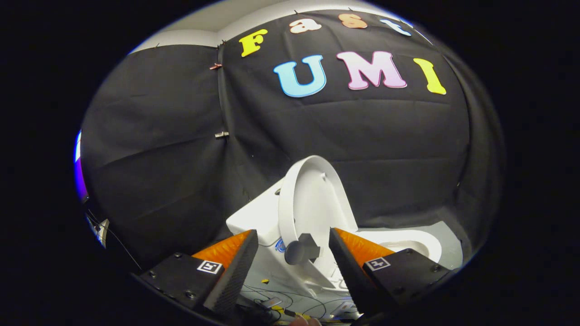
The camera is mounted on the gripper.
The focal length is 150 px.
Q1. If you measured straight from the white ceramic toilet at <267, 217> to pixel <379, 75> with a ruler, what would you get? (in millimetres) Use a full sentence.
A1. Measured in 3D, the distance from the white ceramic toilet at <267, 217> to pixel <379, 75> is 949 mm.

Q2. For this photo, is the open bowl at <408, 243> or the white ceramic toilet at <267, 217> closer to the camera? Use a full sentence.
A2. Measured from the camera, the closer of the open bowl at <408, 243> and the white ceramic toilet at <267, 217> is the white ceramic toilet.

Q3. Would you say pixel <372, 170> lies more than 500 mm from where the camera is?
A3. Yep

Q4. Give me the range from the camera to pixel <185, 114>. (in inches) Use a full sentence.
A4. From the viewpoint of this photo, pixel <185, 114> is 32.1 in away.

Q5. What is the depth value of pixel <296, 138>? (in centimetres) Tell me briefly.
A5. Looking through the camera, pixel <296, 138> is about 92.6 cm away.

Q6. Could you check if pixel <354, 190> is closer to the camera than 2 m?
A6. Yep

